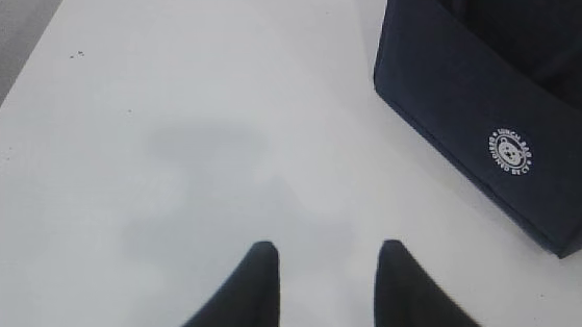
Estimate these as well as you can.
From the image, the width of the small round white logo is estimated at 2.4 centimeters.
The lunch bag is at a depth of 22.4 centimeters.
